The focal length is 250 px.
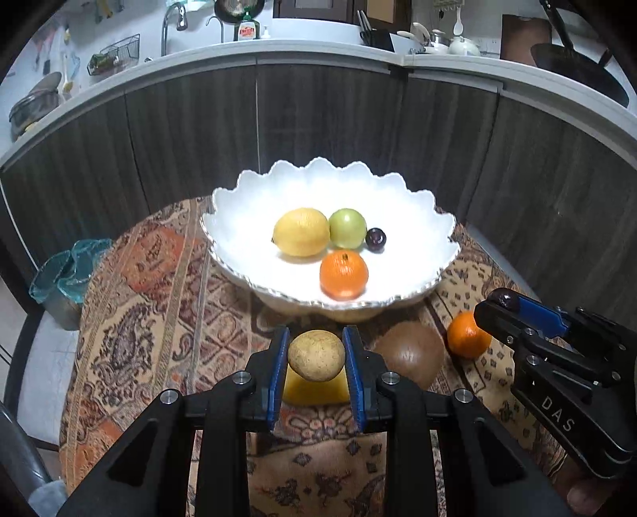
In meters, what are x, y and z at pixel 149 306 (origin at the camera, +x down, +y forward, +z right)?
(0.039, 0.216, -0.178)

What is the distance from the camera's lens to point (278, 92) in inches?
21.21

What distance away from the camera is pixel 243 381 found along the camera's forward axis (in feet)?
0.238

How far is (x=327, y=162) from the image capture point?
1.166 feet

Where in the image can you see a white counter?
[318,49]

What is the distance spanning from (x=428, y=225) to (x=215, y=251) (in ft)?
0.794

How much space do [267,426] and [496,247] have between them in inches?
20.89

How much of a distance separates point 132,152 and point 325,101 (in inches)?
23.62

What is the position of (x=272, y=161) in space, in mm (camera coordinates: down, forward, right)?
(-329, 682, -131)

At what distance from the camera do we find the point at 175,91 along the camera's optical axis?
1.479 ft

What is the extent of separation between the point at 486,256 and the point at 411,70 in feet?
1.989

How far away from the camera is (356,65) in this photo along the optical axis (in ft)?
1.687

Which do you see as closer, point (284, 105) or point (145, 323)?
point (145, 323)

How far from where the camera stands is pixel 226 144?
61.0 cm

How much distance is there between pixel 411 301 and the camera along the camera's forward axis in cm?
19.2

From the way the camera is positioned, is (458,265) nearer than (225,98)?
Yes

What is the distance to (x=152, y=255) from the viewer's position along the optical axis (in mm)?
277

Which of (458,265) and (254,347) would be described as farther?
(458,265)
